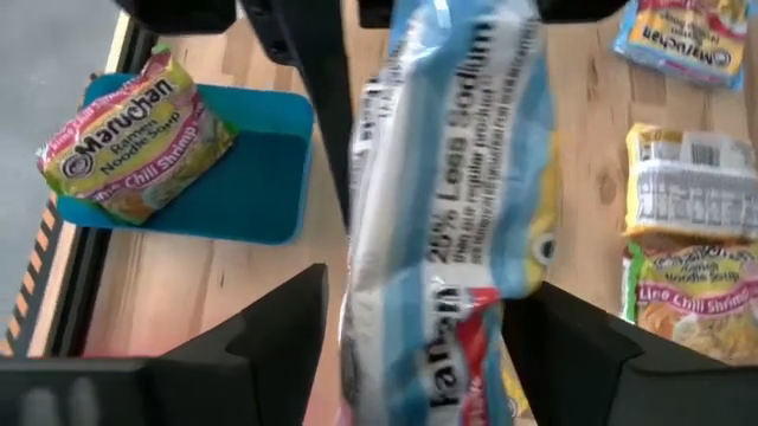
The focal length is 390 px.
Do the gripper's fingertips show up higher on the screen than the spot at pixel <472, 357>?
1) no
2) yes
2

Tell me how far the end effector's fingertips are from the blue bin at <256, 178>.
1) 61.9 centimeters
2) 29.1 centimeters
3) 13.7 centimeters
2

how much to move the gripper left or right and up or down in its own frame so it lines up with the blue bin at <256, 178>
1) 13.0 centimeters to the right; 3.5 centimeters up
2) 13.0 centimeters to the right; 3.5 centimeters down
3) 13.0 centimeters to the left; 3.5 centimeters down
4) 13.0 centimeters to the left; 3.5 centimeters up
3

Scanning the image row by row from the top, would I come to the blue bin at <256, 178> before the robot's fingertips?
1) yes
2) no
1

